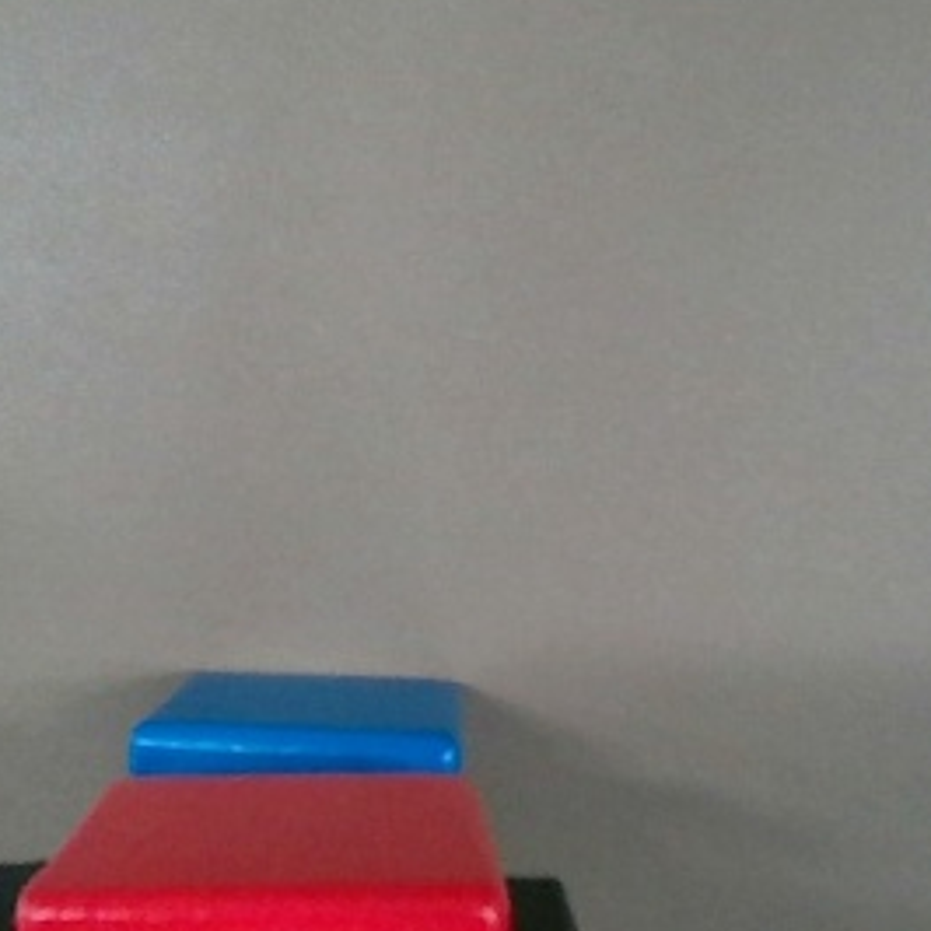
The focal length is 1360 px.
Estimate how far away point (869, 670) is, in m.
0.24
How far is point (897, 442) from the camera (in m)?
0.24
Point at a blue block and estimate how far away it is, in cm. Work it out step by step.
Position in the image: (232, 722)
Opposite edges: (138, 724), (460, 724)
Span in pixels = 460 - 138 = 322 px
Physical span: about 5.0 cm
Distance = focal length * physical span / span in pixels = 1360 * 5.0 / 322 = 21.1 cm
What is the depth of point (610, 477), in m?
0.25
